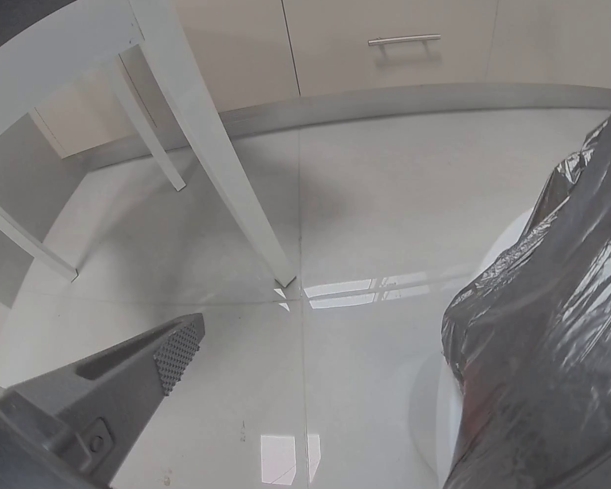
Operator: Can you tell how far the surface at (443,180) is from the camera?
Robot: About 45 cm
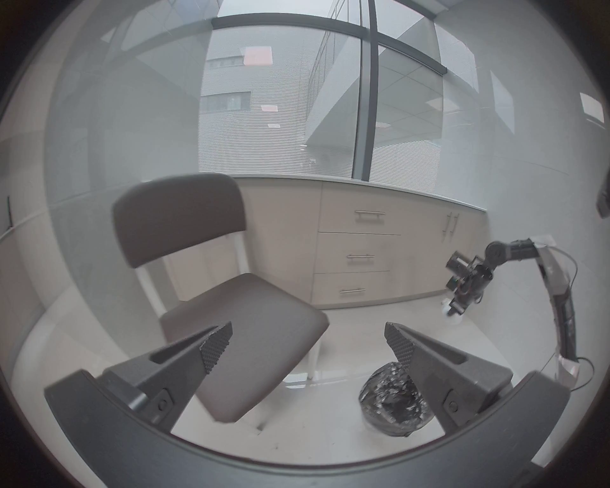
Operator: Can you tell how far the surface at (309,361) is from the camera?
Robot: About 55 cm
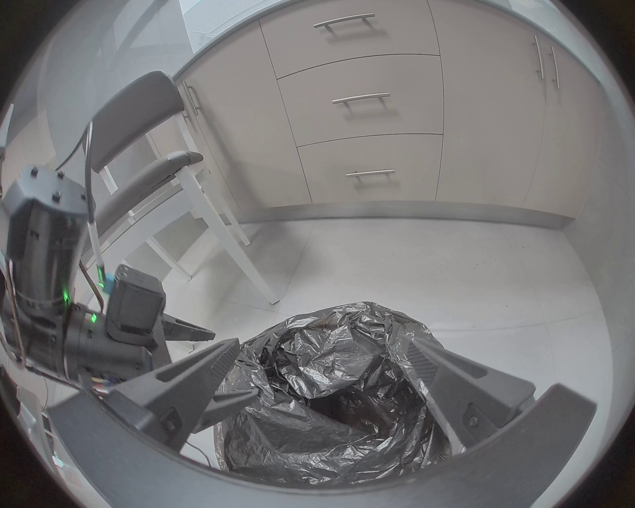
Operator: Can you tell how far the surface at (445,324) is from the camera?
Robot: About 34 cm
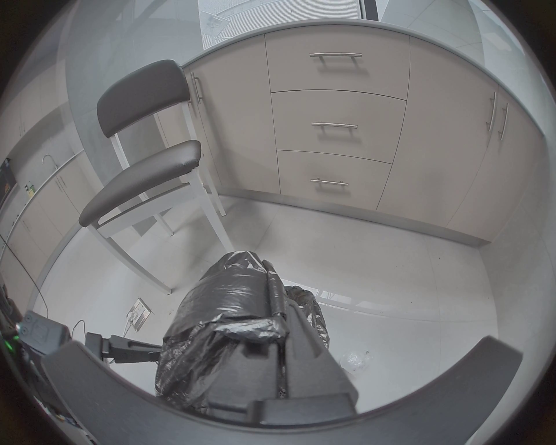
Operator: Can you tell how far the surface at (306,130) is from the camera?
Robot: About 49 cm
